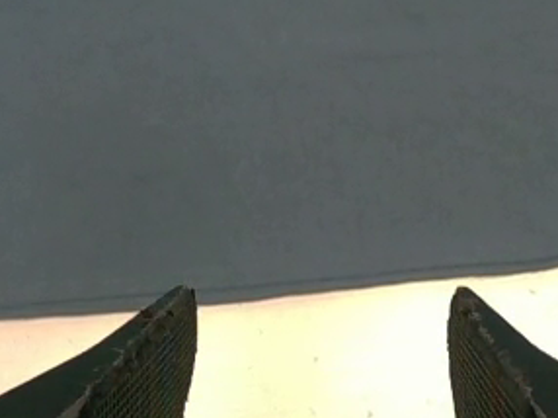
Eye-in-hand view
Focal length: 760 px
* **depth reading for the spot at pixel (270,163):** 0.317 m
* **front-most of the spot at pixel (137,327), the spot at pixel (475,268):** the spot at pixel (137,327)
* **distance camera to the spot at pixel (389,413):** 0.312 m
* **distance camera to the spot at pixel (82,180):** 0.321 m
